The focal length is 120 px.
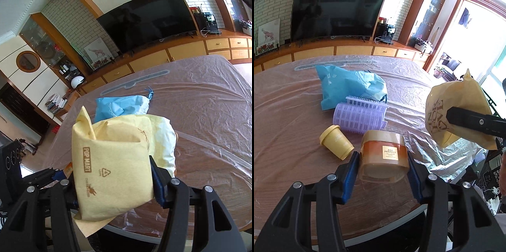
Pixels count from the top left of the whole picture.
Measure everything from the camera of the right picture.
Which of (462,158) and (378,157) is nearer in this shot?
(378,157)

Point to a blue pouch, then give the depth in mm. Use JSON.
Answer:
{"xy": [347, 85], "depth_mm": 184}

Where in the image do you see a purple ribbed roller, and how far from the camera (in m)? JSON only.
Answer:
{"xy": [361, 116], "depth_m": 0.167}

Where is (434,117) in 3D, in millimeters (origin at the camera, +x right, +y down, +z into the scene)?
(71, -12, 144)

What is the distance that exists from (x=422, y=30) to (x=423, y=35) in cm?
12.4

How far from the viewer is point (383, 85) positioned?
225mm

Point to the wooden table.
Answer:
[270,120]

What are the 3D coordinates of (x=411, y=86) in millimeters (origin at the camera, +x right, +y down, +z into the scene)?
(91, -116, 327)

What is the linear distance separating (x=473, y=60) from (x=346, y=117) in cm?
329.4

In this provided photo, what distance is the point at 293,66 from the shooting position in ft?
0.862

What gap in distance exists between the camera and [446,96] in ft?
0.408

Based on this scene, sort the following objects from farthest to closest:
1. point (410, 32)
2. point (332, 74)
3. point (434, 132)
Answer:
1. point (410, 32)
2. point (332, 74)
3. point (434, 132)

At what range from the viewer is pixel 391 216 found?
4.89 inches

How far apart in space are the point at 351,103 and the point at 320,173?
114 millimetres

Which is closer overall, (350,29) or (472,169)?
(472,169)

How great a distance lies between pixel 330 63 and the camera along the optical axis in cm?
30.7

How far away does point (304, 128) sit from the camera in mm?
167

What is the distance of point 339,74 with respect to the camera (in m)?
0.184

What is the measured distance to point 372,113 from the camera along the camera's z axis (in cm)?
17.2

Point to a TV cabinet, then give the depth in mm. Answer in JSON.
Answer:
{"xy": [314, 52], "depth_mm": 1141}

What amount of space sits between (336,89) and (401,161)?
0.499 ft

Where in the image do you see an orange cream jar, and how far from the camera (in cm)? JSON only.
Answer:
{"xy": [384, 155], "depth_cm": 9.6}

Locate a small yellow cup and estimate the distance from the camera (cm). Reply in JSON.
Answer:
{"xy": [336, 141], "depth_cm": 14.2}
